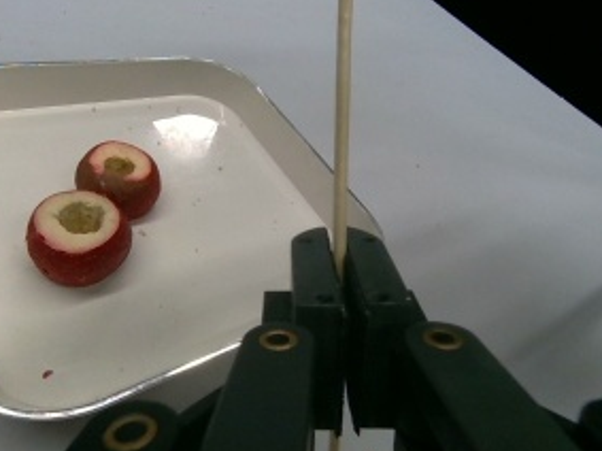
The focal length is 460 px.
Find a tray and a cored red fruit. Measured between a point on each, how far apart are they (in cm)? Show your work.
Tray: pixel (47, 349), depth: about 13.5 cm
Cored red fruit: pixel (79, 232), depth: about 14.2 cm
Offset in the image plane: about 3.5 cm
Depth offset = 14.2 - 13.5 = 0.7 cm
Total distance = sqrt(offset in the image plane^2 + depth offset^2) = sqrt(3.5^2 + 0.7^2) = 3.6 cm
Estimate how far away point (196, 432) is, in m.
0.06
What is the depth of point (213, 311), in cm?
16.0
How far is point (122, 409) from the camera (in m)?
0.06
